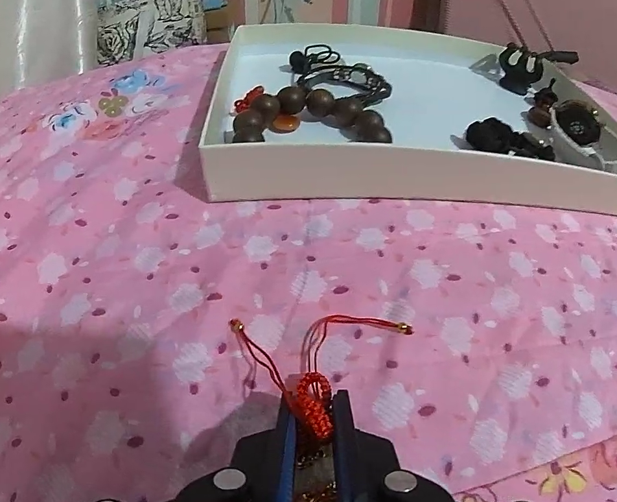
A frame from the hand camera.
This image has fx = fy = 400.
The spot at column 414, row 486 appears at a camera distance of 0.065 m.
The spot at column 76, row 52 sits 0.471 m from the camera.
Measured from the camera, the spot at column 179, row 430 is 0.121 m away.
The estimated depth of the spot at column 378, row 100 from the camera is 0.281 m.
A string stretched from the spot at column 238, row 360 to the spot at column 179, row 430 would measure 0.034 m.
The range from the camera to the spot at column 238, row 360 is 0.141 m.
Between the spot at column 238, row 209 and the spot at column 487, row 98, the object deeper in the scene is the spot at column 487, row 98.
